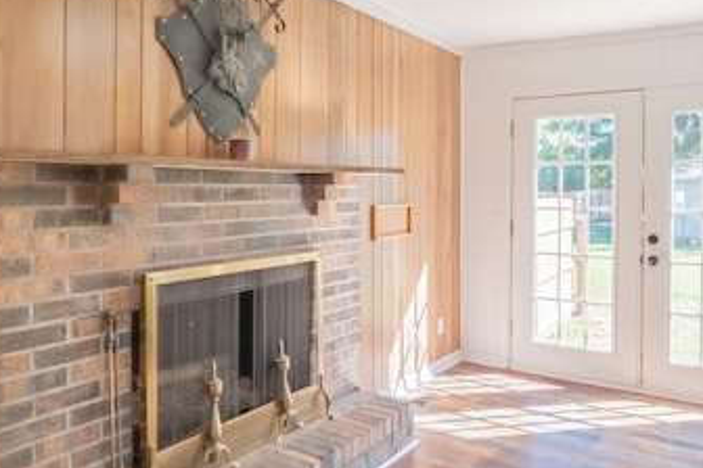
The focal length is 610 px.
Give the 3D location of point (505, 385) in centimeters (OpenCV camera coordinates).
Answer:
(108, 104, 417)

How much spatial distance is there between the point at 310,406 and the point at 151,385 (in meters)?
0.95

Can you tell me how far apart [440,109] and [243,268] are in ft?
7.50

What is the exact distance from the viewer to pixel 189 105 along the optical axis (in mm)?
2501

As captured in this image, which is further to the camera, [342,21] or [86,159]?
[342,21]

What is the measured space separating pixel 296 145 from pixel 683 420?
2.75 m

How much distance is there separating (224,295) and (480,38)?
271cm

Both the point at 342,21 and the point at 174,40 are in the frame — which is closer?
the point at 174,40

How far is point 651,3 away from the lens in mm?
3205

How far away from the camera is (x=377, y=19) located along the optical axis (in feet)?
11.8

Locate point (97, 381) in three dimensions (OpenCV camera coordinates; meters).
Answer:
(-0.84, 0.49, 2.16)

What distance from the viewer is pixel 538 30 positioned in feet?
12.8

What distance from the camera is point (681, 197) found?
3713 millimetres

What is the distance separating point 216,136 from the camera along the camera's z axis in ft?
8.58

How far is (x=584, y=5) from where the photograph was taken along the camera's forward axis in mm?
3282

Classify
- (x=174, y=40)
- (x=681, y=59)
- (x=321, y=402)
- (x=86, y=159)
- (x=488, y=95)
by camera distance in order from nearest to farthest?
(x=86, y=159) < (x=174, y=40) < (x=321, y=402) < (x=681, y=59) < (x=488, y=95)

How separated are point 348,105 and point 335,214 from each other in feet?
2.14

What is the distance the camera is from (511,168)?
4.40m

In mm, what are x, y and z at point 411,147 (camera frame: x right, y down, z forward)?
(414, -592, 4024)

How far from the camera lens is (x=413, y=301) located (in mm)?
4127

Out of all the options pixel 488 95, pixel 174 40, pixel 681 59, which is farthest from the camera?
pixel 488 95

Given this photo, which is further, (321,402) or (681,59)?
(681,59)

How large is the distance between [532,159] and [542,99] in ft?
1.45
